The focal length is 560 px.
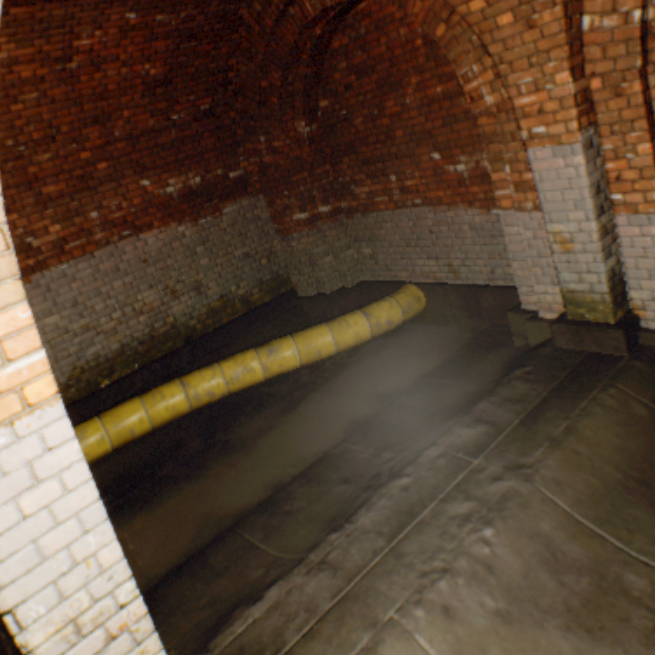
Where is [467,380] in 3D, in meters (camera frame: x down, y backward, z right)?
(0.49, -5.76, 1.39)

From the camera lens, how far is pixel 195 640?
3.64 meters

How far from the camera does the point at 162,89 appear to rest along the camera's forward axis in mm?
6627

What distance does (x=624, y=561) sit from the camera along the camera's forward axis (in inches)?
135

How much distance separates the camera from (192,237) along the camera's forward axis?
764cm

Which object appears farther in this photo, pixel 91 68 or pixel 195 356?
pixel 195 356

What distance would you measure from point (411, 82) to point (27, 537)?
589cm

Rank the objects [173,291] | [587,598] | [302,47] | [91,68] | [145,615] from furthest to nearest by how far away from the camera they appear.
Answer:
[173,291]
[302,47]
[91,68]
[587,598]
[145,615]

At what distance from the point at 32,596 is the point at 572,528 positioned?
2.93m

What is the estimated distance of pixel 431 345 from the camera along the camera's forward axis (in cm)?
716

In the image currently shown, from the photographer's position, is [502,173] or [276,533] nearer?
[276,533]

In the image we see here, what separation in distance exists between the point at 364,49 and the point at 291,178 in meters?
2.06

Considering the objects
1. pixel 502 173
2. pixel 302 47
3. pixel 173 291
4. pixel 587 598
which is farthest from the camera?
pixel 173 291

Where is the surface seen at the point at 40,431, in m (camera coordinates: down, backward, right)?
(0.37, -2.06, -1.05)

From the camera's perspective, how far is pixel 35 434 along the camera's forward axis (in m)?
2.05

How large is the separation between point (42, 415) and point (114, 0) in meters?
4.86

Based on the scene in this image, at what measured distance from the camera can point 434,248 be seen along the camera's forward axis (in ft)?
23.6

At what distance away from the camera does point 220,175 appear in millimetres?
7749

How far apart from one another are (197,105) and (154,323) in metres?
3.00

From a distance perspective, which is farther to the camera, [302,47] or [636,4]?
[302,47]

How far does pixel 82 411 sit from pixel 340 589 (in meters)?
4.66

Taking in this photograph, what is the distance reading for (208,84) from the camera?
7041 mm

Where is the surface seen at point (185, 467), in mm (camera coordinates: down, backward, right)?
(1464, -6185, -1546)
